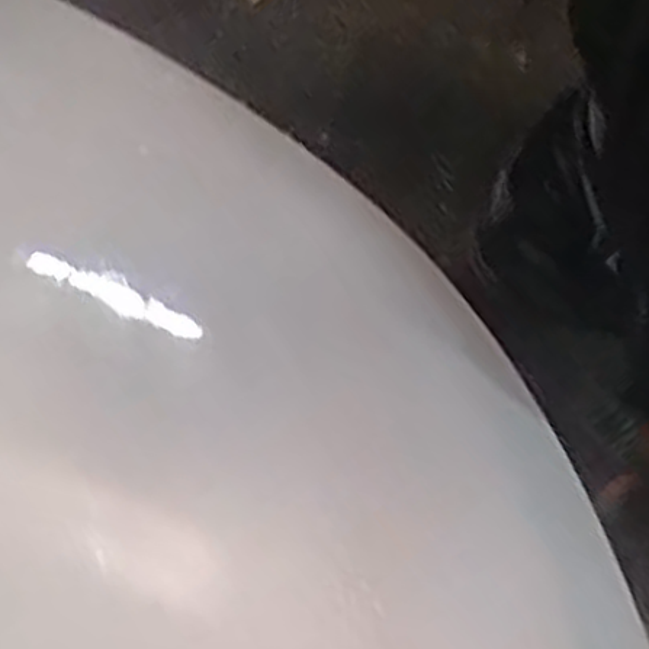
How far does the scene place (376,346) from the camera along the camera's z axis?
2.086 ft

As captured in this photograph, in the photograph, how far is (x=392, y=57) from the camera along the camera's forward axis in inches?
60.09

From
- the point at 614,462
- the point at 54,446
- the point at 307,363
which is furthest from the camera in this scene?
the point at 614,462

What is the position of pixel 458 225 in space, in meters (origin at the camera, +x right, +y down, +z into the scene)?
(0.197, -0.148, 1.569)

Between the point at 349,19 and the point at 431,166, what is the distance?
0.248 m

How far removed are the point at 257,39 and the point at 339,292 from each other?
91.1cm

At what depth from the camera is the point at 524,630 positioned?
585 millimetres

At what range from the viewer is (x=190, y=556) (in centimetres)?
59.2

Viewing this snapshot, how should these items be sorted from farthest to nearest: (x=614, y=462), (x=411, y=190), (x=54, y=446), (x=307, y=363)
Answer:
(x=411, y=190)
(x=614, y=462)
(x=307, y=363)
(x=54, y=446)

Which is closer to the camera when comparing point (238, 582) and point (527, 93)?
point (238, 582)

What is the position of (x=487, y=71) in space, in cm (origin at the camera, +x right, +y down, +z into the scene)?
(24.1, -37.5, 155.1)

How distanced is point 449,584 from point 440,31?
3.593ft

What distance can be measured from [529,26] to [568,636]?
1.153m

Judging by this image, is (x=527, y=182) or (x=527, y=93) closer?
(x=527, y=182)

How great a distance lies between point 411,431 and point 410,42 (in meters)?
1.017

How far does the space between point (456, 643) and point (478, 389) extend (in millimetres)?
141

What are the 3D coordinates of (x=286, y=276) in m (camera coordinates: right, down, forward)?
(-0.023, -0.029, 0.634)

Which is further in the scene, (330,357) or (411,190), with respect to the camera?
(411,190)

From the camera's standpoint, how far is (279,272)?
0.633m

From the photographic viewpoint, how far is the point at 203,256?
625mm

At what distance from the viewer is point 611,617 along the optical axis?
0.575 m

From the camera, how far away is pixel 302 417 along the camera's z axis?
0.627 meters

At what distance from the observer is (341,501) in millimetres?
617
